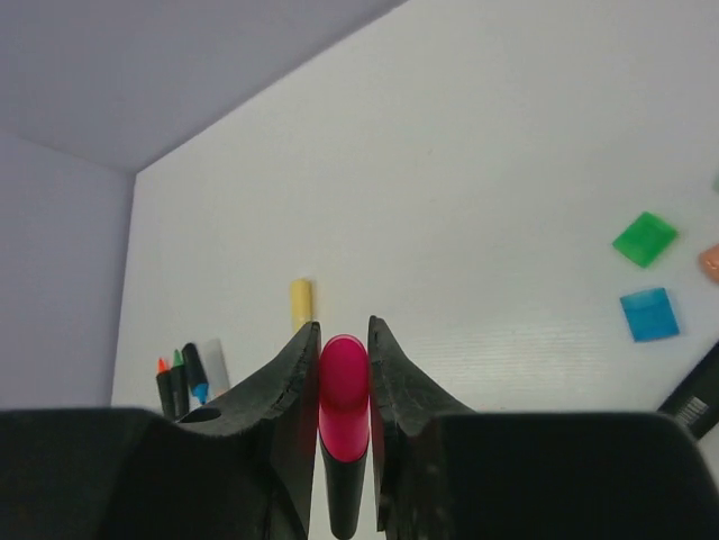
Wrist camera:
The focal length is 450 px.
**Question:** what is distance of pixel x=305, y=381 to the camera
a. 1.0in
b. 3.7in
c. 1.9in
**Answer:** b. 3.7in

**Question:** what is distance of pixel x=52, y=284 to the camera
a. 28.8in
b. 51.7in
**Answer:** a. 28.8in

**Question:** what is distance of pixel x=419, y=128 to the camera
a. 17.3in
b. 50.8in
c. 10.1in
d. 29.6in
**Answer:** a. 17.3in

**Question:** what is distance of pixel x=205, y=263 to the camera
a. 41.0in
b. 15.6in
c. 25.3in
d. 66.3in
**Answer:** c. 25.3in

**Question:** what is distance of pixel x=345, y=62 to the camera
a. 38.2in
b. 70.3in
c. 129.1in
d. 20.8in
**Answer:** d. 20.8in

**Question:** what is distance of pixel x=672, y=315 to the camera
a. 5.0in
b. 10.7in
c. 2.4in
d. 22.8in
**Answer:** b. 10.7in

